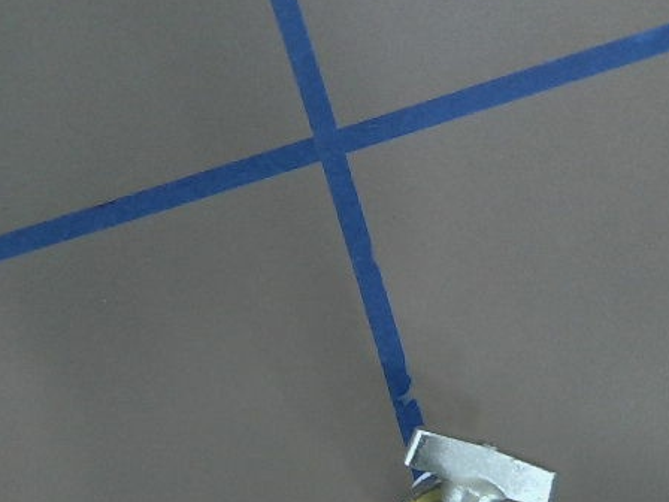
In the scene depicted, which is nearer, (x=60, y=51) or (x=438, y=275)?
(x=438, y=275)

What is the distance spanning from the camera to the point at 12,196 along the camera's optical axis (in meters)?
0.293

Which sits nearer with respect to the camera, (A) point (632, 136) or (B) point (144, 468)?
(A) point (632, 136)

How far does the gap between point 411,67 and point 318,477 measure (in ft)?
0.546

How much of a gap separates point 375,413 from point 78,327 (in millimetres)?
127

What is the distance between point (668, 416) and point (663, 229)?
0.072m

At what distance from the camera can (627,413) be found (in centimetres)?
25.8

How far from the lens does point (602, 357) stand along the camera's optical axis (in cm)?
25.9

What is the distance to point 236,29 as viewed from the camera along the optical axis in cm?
27.9

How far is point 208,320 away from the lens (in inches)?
11.07

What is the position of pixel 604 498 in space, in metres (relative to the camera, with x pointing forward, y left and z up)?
(0.259, -0.106, -0.097)

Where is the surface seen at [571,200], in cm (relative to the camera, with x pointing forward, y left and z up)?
(26.1, -9.1, 1.9)

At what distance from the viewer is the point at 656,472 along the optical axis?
0.256 meters

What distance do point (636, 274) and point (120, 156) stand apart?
0.686ft

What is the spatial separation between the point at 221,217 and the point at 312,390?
0.257 feet

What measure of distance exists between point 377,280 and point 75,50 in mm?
152

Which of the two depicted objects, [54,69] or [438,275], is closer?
[438,275]

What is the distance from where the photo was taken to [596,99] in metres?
0.259

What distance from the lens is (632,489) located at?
0.258 meters

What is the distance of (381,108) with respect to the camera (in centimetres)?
27.1

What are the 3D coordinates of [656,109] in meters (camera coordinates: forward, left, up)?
(0.256, -0.122, 0.053)
